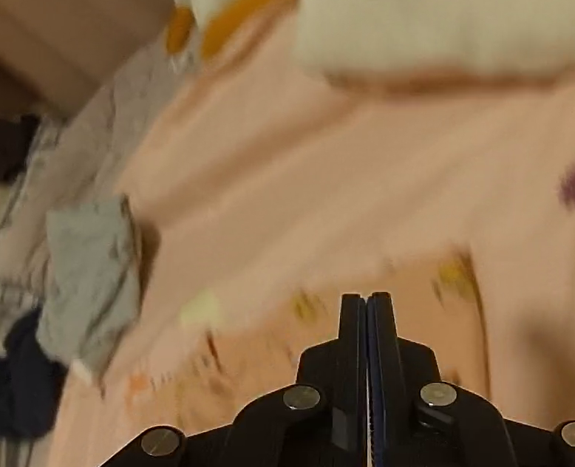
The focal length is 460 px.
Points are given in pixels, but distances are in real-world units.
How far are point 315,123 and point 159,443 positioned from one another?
1.192 ft

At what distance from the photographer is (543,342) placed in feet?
0.58

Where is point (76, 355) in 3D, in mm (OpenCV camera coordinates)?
(-311, 179, 600)

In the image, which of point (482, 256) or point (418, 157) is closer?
point (482, 256)

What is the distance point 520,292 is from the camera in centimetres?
19.7

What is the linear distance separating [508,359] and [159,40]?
1.25m

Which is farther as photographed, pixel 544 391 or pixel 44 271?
pixel 44 271

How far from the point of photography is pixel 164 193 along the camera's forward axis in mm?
561

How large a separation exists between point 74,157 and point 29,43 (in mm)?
618

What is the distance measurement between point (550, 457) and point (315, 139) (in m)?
0.38

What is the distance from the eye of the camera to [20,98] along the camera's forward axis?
1438mm

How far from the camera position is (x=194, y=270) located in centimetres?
50.0

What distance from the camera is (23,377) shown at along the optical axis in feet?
2.22

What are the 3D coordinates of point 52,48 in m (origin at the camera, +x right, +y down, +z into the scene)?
(-0.817, -0.587, 1.297)

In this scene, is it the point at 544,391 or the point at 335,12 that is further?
the point at 335,12

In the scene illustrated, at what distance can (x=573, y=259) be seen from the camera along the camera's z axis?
0.591 feet

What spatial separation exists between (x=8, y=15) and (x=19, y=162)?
0.50 metres

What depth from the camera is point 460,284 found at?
21.8 cm

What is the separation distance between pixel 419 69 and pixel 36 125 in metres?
1.39

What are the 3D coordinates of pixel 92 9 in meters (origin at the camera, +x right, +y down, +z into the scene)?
(-0.626, -0.657, 1.185)

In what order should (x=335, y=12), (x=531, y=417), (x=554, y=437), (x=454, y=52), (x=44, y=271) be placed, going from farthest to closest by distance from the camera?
(x=44, y=271)
(x=335, y=12)
(x=454, y=52)
(x=531, y=417)
(x=554, y=437)

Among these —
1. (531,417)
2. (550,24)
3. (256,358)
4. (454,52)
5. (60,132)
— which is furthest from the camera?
(60,132)

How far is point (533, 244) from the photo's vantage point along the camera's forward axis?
0.20 m
